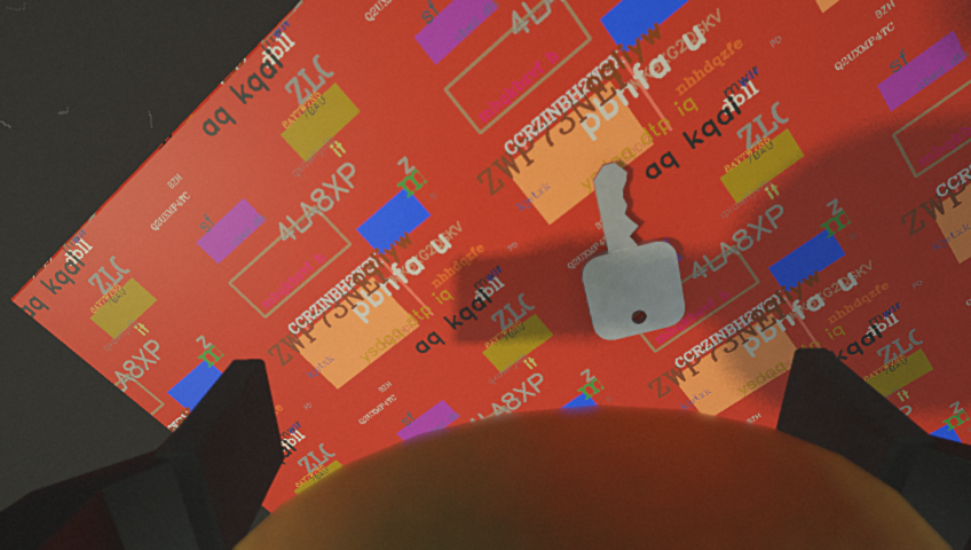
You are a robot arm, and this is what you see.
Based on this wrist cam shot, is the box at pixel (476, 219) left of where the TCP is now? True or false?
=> True.
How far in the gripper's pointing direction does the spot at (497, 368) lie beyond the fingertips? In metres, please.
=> 0.040m.
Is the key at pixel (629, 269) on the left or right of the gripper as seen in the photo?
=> Right.
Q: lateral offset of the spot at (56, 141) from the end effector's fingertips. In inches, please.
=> Left by 5.6in.
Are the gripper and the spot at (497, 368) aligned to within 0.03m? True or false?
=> True.
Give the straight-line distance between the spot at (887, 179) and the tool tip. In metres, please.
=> 0.105m.
